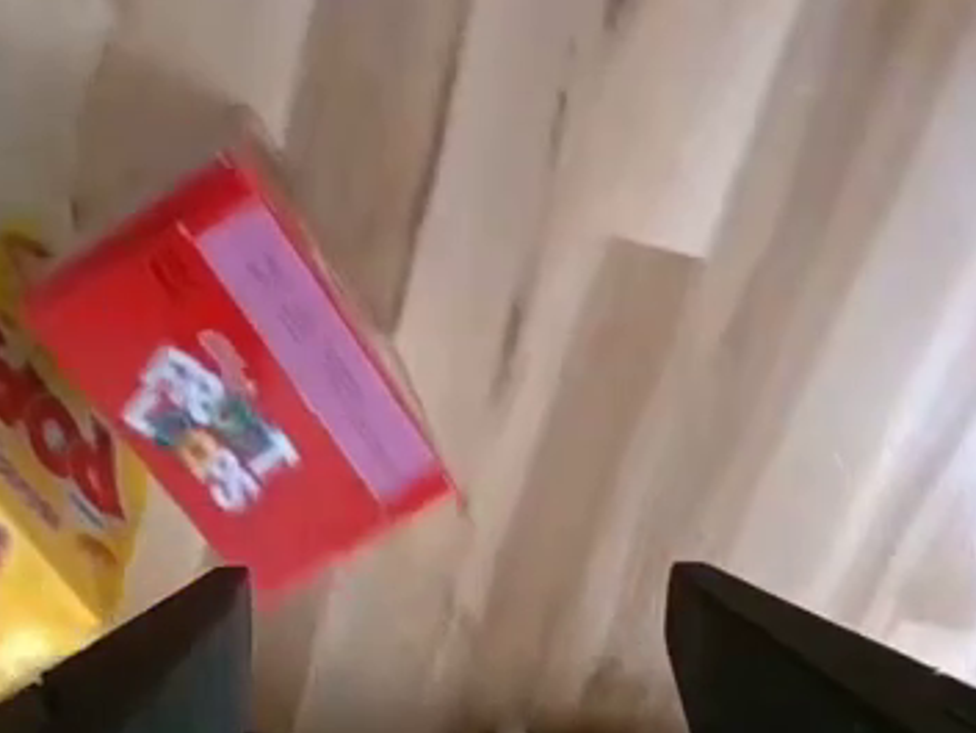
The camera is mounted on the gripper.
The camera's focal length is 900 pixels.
How broad is the red box at <192, 322>, in mm? Number only.
42
If you measured the red box at <192, 322> with a tape, what would you get along its longest side, in mm? Number only.
66
distance camera the red box at <192, 322>
In mm, please. Number only.
142
